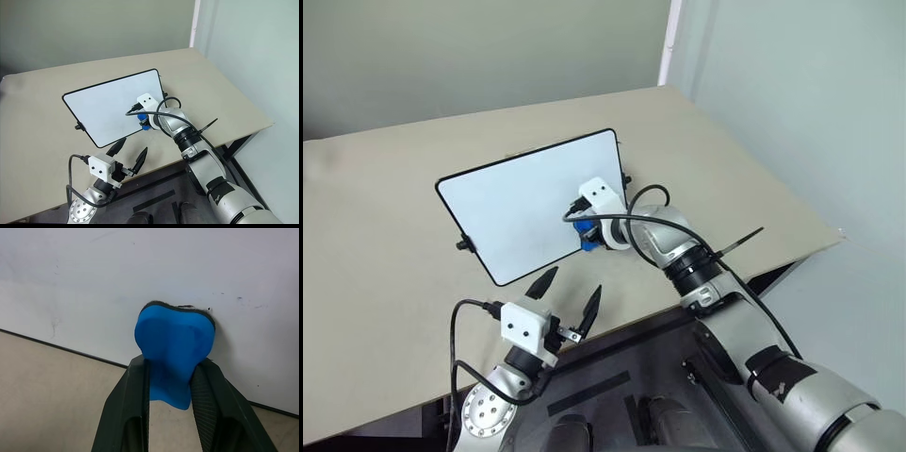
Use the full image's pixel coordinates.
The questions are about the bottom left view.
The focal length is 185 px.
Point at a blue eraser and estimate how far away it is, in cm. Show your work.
Location: (175, 340)
Edges: (136, 343), (200, 362)
Apparent span = sqrt((200 - 136)^2 + (362 - 343)^2) = 67 px
Physical span ≈ 2.9 cm
Distance from the camera = focal length * physical span / apparent span = 185 * 2.9 / 67 = 8.0 cm
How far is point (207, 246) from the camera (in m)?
0.062
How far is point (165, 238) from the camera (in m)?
0.065
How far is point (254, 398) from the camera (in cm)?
11.2
